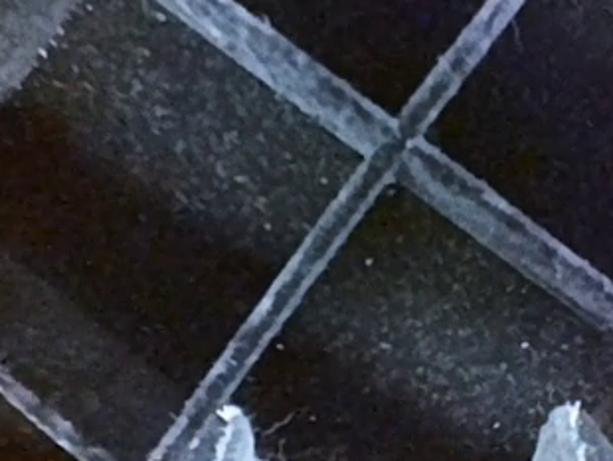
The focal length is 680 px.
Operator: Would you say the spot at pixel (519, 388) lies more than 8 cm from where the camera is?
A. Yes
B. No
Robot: A
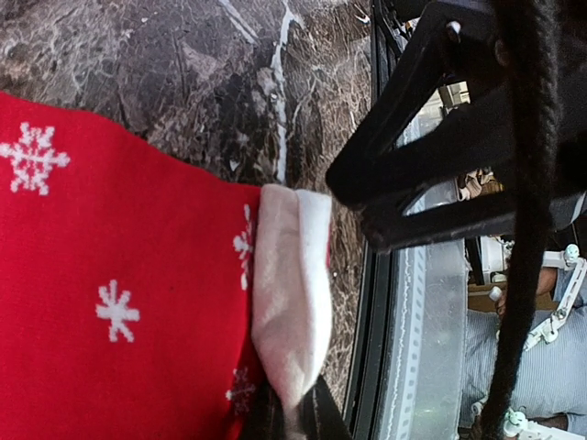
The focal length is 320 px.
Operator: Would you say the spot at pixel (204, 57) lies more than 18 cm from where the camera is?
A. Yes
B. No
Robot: B
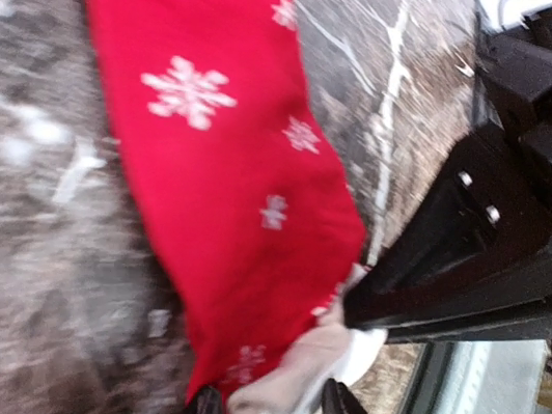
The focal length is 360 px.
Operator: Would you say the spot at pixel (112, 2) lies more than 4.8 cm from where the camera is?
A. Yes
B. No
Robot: A
